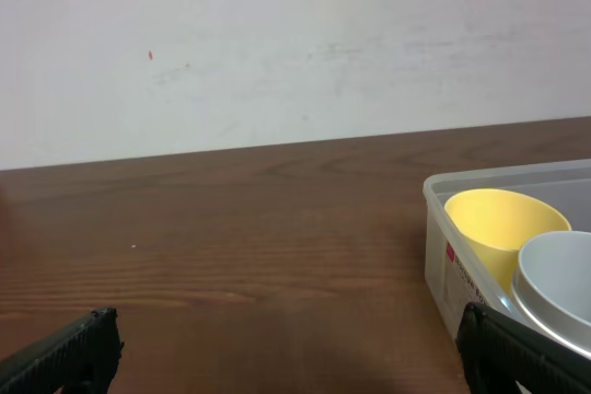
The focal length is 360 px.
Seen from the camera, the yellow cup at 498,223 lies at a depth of 10.9 inches.
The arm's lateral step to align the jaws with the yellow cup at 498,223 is 6.7 inches to the right.
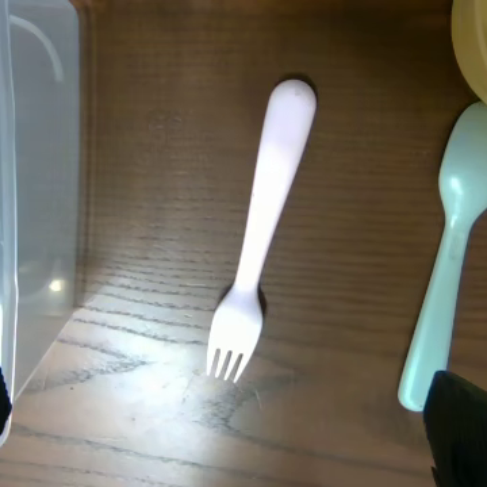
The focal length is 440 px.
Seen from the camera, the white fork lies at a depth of 8.6 inches.
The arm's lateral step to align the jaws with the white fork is 0.8 inches to the right.
